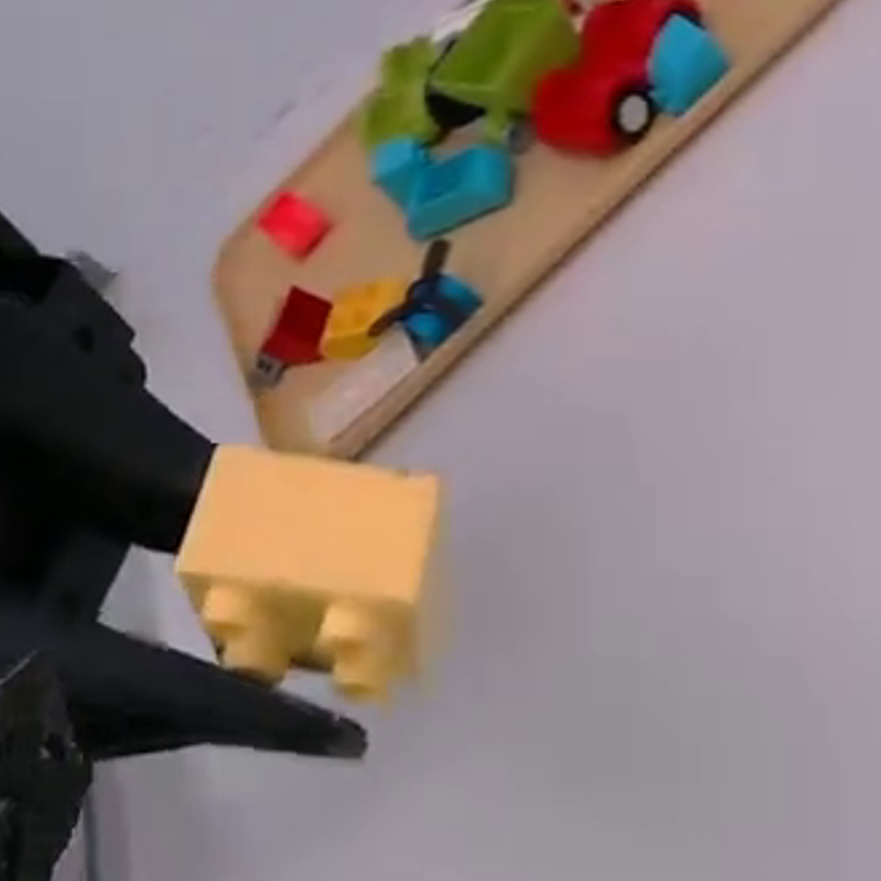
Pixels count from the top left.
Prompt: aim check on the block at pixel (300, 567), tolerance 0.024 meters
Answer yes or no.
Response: No

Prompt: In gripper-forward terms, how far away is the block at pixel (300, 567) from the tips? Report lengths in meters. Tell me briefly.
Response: 0.039 meters ahead.

